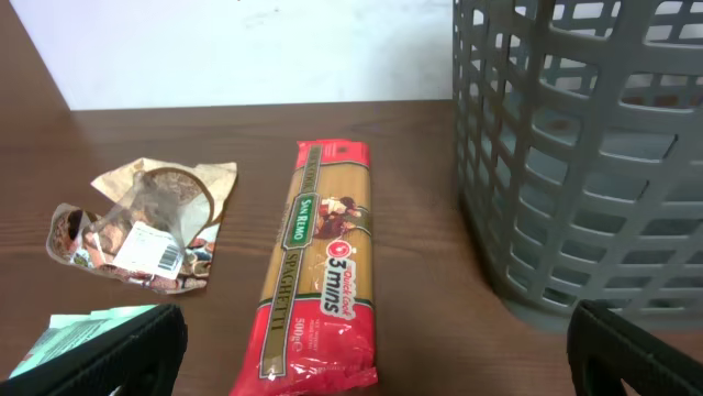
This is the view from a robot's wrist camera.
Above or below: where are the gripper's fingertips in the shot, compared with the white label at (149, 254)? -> The gripper's fingertips appear below the white label at (149, 254) in the shot.
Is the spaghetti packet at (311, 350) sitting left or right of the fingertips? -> Looks like left.
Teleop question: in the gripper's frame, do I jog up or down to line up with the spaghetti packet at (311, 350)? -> The gripper should go down.
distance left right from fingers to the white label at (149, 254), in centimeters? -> 17.6 cm left, approximately.
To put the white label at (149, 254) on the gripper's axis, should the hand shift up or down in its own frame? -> It's down.
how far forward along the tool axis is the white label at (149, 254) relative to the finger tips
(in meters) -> 0.182 m along the approach axis.
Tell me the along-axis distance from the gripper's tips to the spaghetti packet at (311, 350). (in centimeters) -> 8.9 cm from the fingertips.
